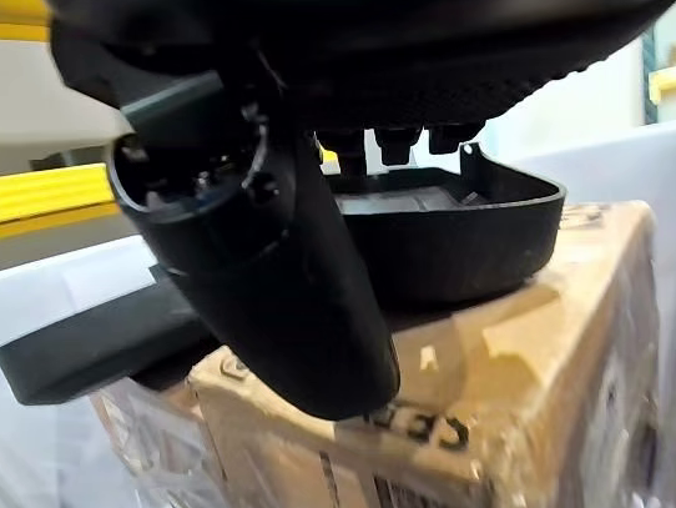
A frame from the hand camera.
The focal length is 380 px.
Input: Which is the more distant of pixel (540, 83) and pixel (457, 321)?
Output: pixel (457, 321)
Input: What's the range from the camera to pixel (154, 146)?
Output: 5.9 cm
Input: does pixel (369, 313) sit closer to the lens than pixel (435, 220) does
Reply YES or NO.
Output: YES
Input: Does the gap between the lens and pixel (195, 283) exceed 14 cm? Reply YES or NO.
Output: NO
